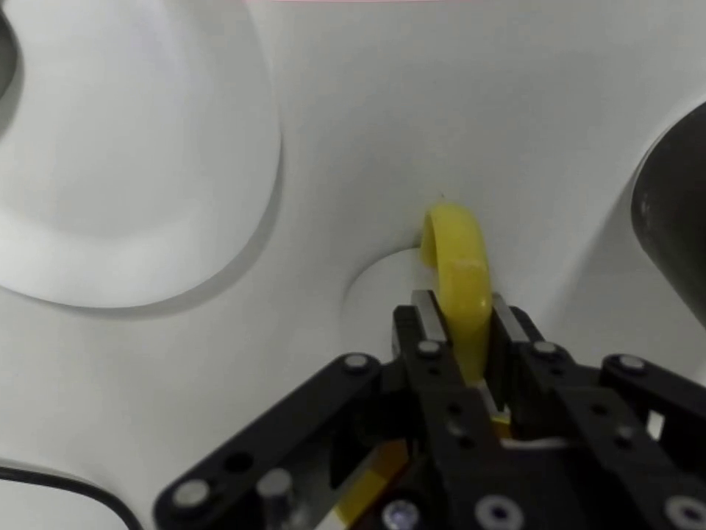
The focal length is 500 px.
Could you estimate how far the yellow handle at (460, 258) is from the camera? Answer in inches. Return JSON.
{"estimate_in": 6.2}
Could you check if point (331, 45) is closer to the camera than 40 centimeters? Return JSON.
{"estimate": true}
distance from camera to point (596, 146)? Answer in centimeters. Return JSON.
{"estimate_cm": 19.7}
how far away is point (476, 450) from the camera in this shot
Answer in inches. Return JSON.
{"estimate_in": 3.3}
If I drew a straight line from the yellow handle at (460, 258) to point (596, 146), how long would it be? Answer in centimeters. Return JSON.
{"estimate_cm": 8.6}
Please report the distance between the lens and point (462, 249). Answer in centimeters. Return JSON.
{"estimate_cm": 16.0}
